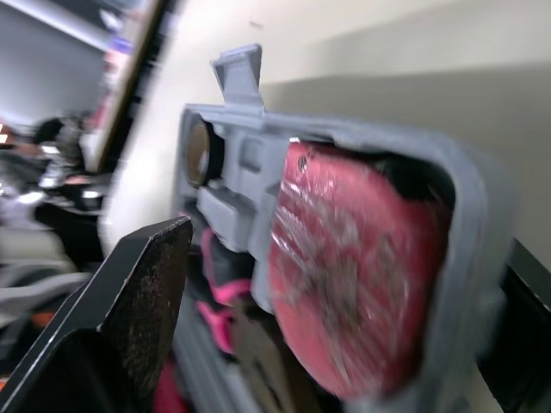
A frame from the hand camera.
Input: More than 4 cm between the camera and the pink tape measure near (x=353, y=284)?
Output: Yes
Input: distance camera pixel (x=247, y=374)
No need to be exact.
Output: About 13 cm
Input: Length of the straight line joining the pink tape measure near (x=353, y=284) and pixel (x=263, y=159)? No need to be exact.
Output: About 7 cm
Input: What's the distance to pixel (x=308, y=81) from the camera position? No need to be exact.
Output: About 17 cm
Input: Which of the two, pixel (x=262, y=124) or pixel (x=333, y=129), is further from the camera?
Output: Pixel (x=262, y=124)
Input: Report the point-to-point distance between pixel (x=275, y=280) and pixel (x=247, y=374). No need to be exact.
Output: About 5 cm
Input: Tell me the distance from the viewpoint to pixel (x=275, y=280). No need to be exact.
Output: About 10 cm
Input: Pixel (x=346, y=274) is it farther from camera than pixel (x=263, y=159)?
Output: No
